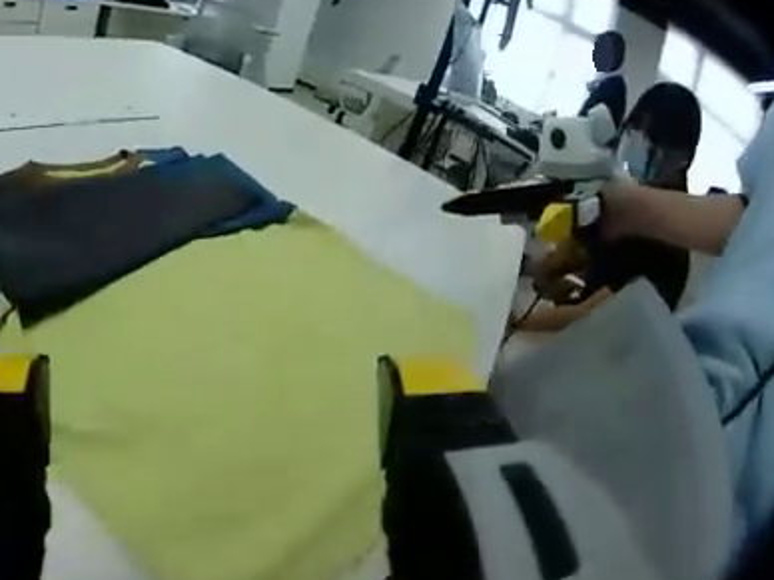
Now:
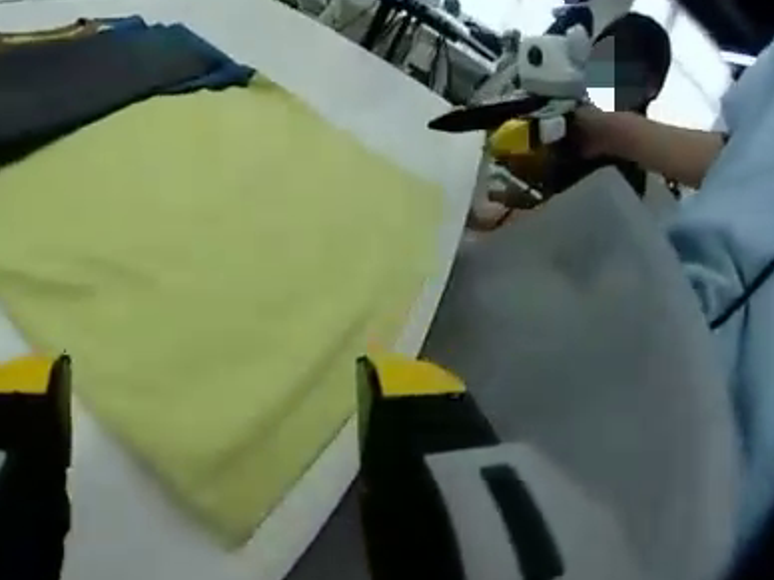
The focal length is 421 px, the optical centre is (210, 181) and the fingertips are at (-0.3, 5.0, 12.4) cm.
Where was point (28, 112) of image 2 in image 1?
[72, 262]
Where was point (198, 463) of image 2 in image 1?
out of view
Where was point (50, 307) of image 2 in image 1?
[88, 458]
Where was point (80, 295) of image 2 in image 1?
[115, 447]
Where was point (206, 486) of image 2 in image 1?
out of view
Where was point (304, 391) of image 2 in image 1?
[326, 525]
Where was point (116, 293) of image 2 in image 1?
[151, 447]
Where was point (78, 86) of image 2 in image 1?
[121, 232]
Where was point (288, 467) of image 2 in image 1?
out of view
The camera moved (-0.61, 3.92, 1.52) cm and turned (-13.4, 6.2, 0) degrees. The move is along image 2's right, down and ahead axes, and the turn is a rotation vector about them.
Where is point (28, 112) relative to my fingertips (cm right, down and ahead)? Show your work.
Same point in image 1: (72, 262)
Lens distortion: too large to triangulate
Estimated depth ~ 27.7 cm
Right of the camera ~ -12.9 cm
Down from the camera ~ -4.9 cm
From the fingertips = (right, down, depth) - fingertips = (-12.9, -4.9, 27.7) - (-0.3, 5.0, 12.4) = (-12.6, -9.9, 15.3) cm
Between the fingers? no
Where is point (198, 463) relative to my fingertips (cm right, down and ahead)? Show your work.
Same point in image 1: out of view, so can't triangulate
Estimated depth ~ 14.5 cm
Right of the camera ~ -0.5 cm
Down from the camera ~ 11.6 cm
From the fingertips = (right, down, depth) - fingertips = (-0.5, 11.6, 14.5) - (-0.3, 5.0, 12.4) = (-0.2, 6.6, 2.1) cm
Between the fingers? no
